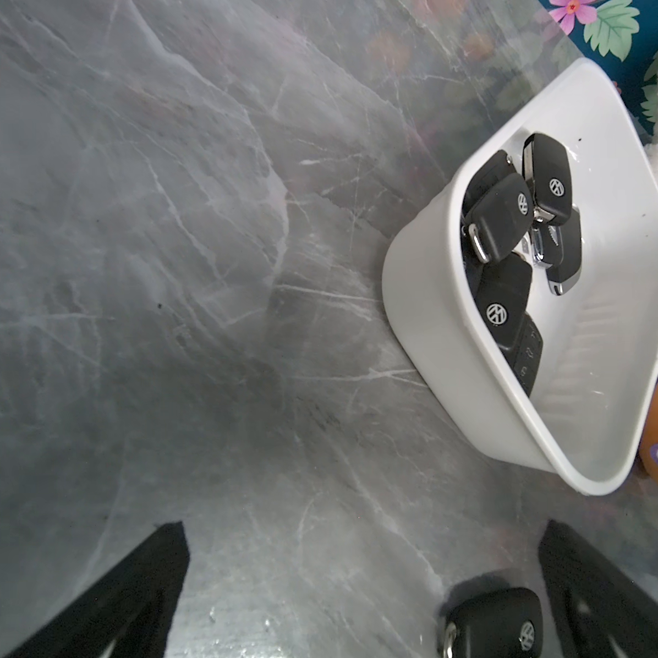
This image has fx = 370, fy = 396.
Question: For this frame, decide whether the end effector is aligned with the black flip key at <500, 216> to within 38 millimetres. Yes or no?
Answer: No.

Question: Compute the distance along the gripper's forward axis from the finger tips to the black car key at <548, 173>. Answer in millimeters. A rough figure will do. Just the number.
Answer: 212

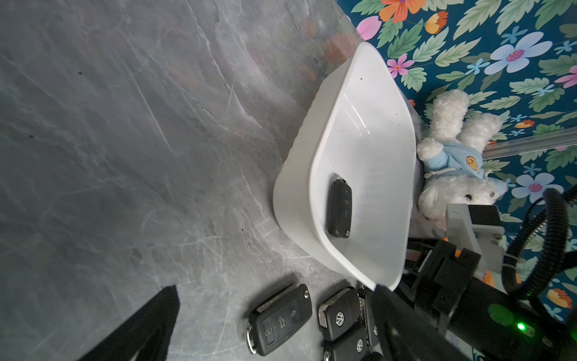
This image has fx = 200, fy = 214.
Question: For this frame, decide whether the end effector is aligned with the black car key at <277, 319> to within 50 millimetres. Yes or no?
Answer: No.

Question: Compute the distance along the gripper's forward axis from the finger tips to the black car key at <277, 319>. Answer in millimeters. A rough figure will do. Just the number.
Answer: 40

